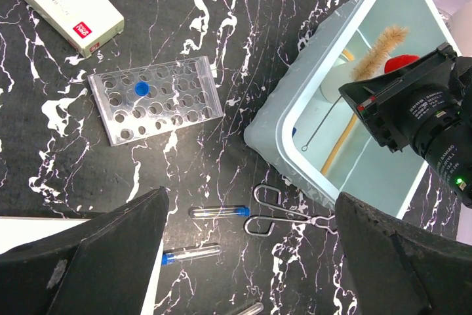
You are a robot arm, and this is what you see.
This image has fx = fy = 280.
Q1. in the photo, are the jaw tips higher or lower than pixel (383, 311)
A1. higher

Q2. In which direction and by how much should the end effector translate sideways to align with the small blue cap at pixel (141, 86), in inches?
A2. left by 4.1 in

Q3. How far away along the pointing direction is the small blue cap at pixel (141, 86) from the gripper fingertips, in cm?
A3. roughly 14.1 cm

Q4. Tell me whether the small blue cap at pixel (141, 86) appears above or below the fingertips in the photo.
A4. above

